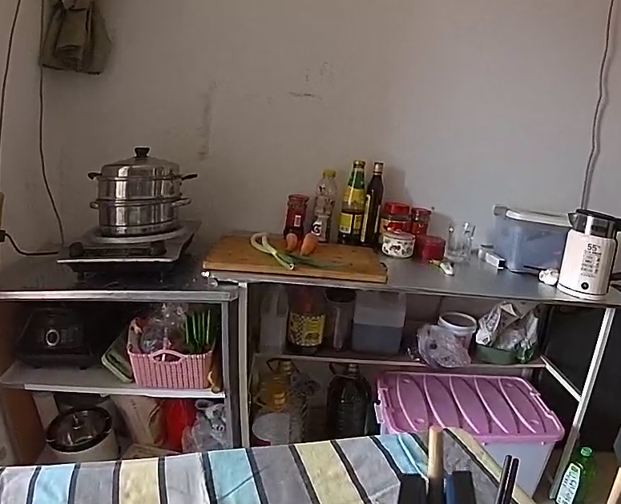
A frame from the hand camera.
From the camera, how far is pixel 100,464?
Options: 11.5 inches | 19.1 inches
19.1 inches
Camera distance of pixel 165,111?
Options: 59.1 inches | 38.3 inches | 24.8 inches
59.1 inches
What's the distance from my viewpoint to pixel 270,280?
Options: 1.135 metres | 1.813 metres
1.135 metres
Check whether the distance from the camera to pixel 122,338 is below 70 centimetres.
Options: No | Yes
No
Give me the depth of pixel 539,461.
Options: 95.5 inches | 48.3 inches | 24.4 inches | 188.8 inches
48.3 inches
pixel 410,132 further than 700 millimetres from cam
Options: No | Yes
Yes
